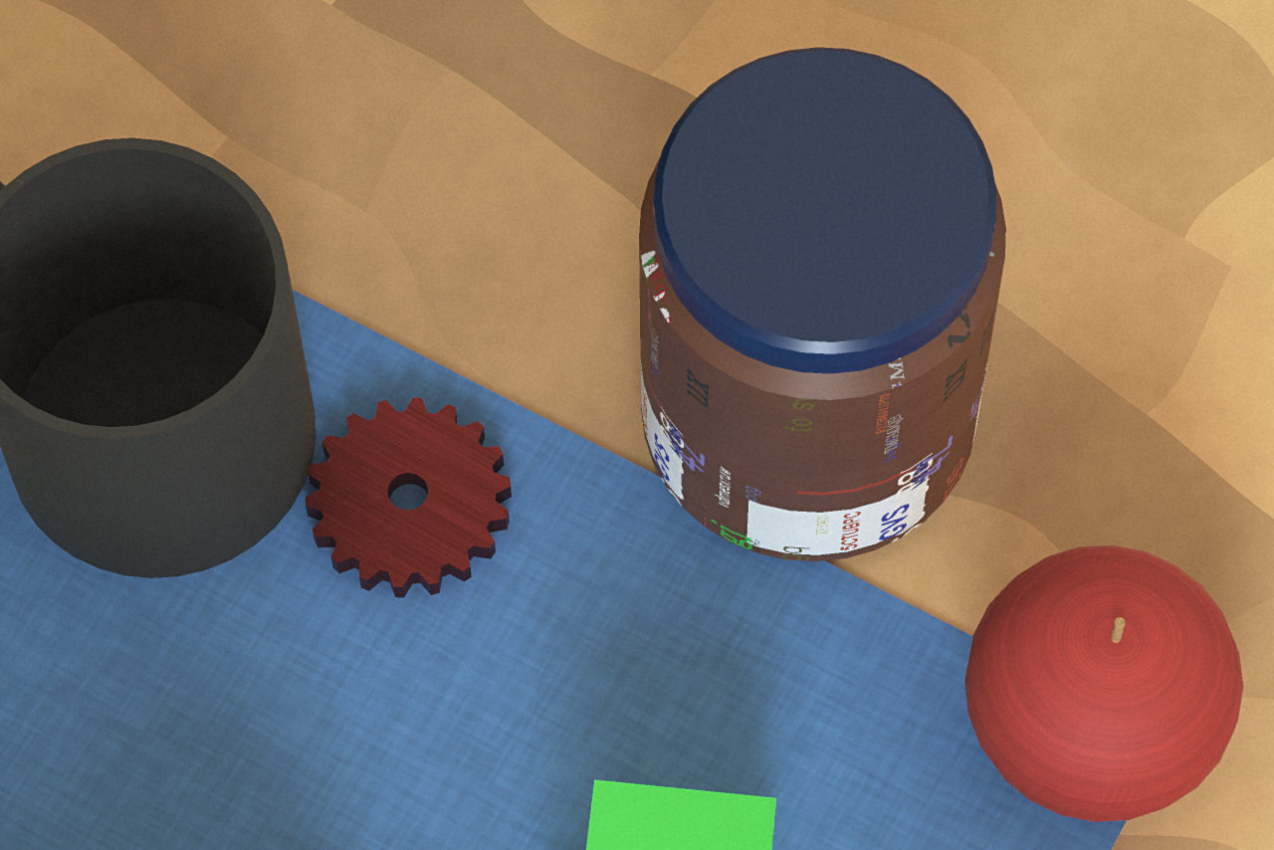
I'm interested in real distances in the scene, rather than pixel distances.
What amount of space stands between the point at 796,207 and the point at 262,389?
13.9cm

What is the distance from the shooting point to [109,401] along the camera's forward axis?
3.612 feet

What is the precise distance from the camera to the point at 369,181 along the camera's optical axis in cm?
113.2

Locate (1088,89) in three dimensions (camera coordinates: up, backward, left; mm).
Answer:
(90, -1142, -121)

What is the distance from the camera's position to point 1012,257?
1.122 metres

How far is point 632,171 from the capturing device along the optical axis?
3.716ft

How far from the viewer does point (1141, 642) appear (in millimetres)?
1010

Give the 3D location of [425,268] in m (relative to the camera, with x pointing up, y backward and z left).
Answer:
(0.041, -1.122, 0.056)

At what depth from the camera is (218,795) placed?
106.1cm

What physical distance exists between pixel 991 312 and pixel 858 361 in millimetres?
46

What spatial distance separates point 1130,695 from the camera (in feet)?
3.303

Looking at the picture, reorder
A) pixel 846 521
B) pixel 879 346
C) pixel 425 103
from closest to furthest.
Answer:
pixel 879 346 < pixel 846 521 < pixel 425 103

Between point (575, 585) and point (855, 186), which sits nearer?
point (855, 186)

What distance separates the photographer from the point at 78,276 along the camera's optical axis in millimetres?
1087

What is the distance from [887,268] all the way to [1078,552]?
99mm

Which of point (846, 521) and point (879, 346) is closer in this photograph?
point (879, 346)

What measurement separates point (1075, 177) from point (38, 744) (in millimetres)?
312
